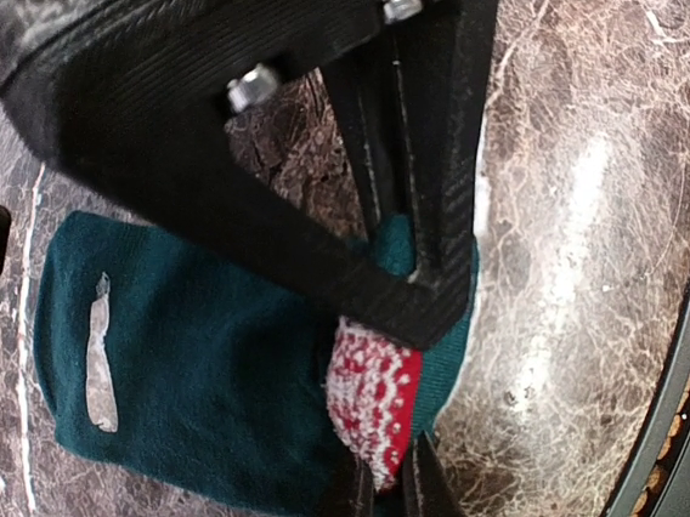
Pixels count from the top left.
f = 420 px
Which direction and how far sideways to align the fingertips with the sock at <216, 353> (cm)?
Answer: 4.8 left
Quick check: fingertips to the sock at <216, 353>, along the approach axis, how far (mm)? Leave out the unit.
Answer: 23
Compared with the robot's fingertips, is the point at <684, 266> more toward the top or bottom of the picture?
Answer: top
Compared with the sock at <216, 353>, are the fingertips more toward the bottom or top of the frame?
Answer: bottom
